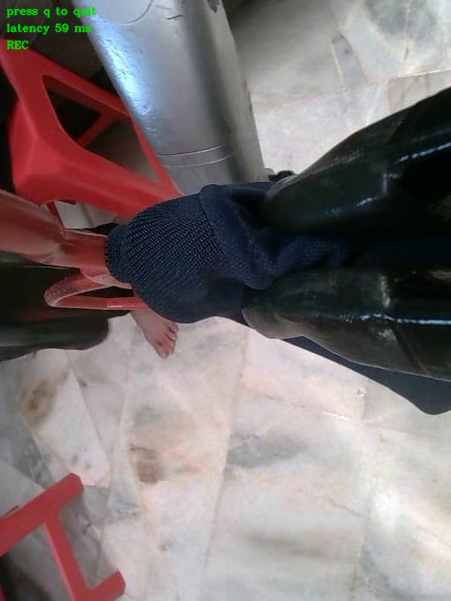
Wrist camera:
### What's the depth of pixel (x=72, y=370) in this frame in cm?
103.6 cm.

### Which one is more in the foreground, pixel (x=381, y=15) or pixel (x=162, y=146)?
Pixel (x=162, y=146) is closest.

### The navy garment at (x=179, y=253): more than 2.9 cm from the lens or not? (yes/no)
Yes

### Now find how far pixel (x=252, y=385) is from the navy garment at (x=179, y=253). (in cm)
My estimate is 79.0 cm.

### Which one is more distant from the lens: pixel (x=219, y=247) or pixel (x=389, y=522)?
I think pixel (x=389, y=522).

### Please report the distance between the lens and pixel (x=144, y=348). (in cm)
Around 94.6 cm.

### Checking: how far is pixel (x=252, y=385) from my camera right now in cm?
Depth: 83.4 cm.

